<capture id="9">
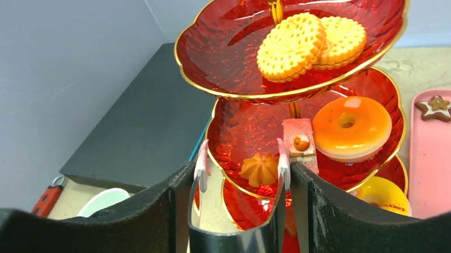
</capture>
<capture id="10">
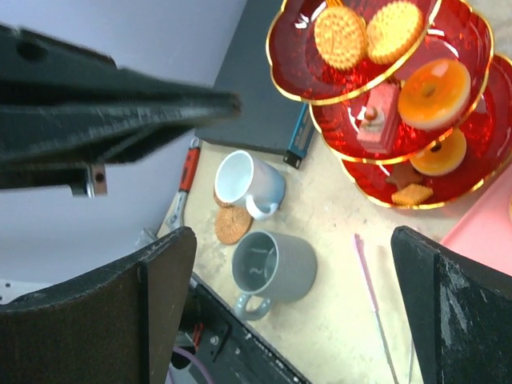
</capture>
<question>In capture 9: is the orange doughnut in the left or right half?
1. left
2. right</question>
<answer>2</answer>
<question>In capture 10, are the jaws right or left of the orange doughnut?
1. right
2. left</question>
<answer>2</answer>
